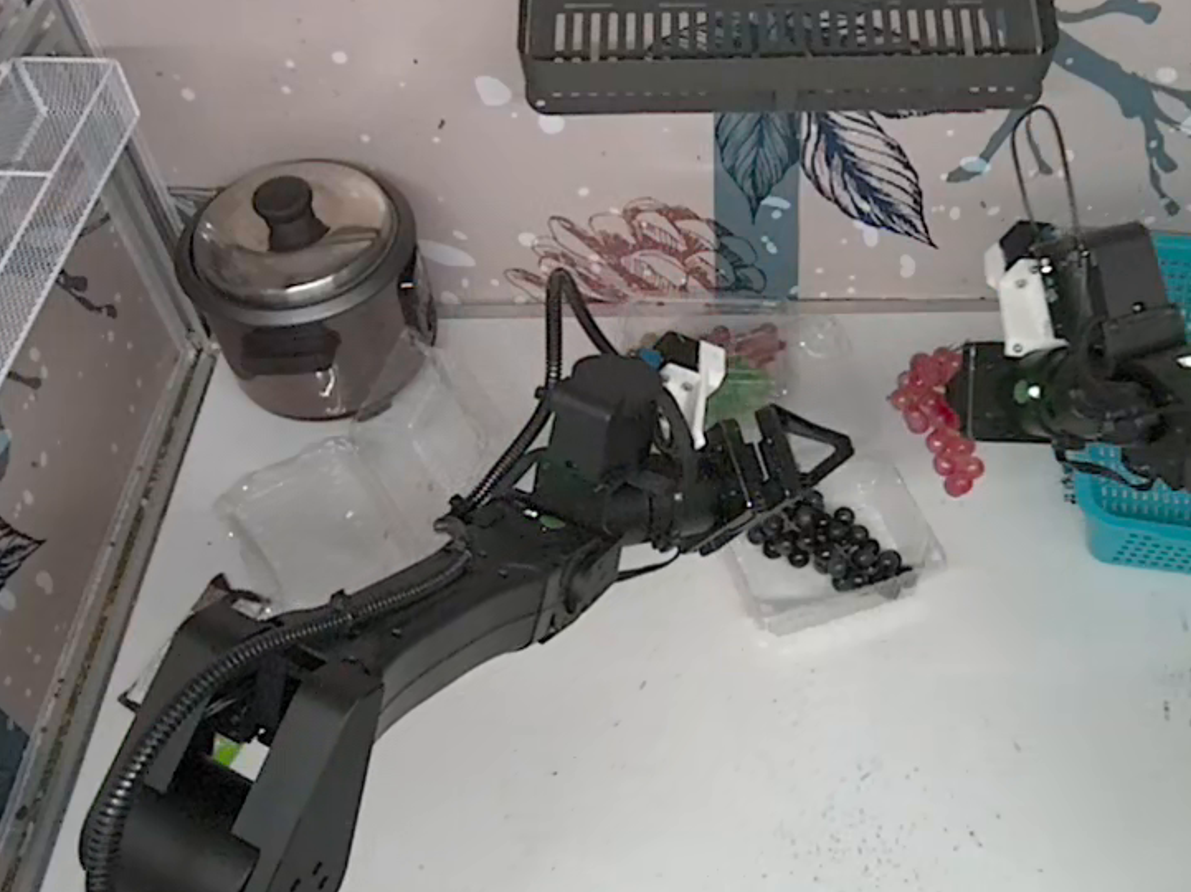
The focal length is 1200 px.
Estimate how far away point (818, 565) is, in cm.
101.7
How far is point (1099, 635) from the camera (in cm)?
100.6
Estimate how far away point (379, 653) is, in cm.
53.4
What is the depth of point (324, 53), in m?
1.067
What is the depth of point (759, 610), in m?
1.007
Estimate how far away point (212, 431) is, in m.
1.155
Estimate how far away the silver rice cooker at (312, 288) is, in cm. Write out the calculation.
Actual span ~ 18.9 cm
Edge pixels: (203, 318), (422, 259)
Span in pixels = sqrt((422 - 203)**2 + (318 - 259)**2) = 227 px
Distance = focal length * actual span / span in pixels = 1200 * 18.9 / 227 = 99.9 cm
